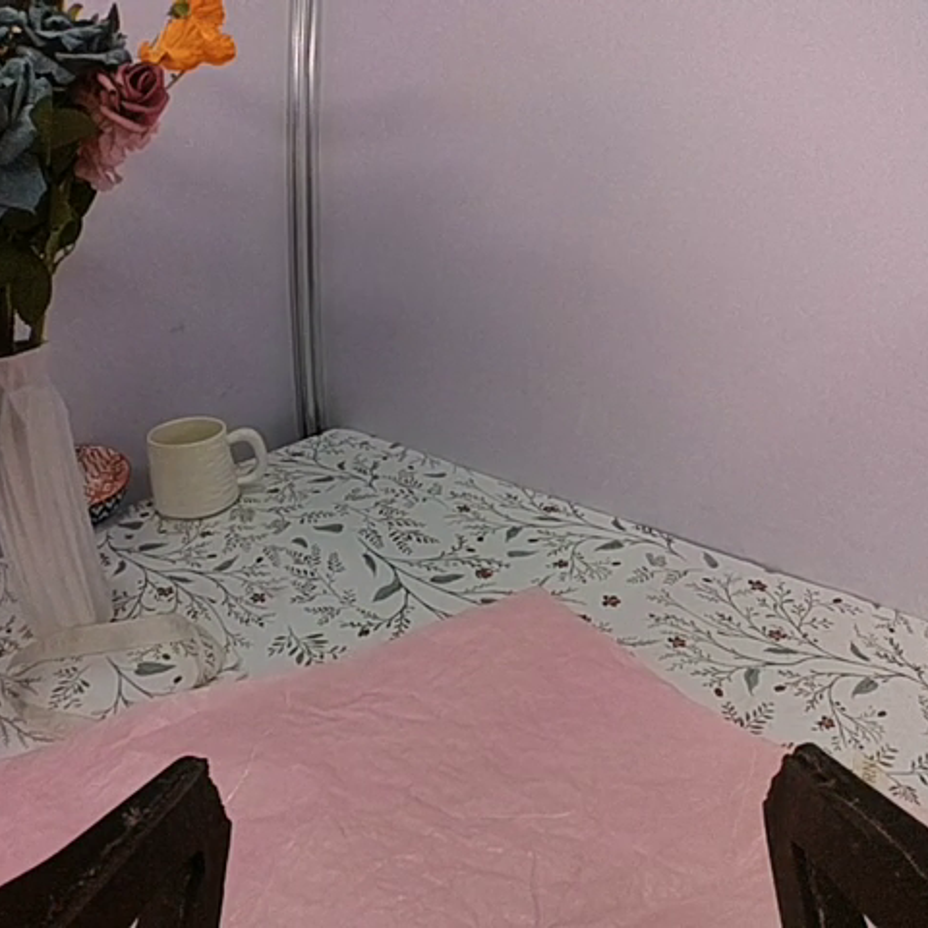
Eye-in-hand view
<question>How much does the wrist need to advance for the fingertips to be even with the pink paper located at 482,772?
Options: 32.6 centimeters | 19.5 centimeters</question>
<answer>19.5 centimeters</answer>
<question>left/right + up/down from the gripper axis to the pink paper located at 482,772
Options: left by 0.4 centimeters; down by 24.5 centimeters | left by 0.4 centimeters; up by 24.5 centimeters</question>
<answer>left by 0.4 centimeters; down by 24.5 centimeters</answer>
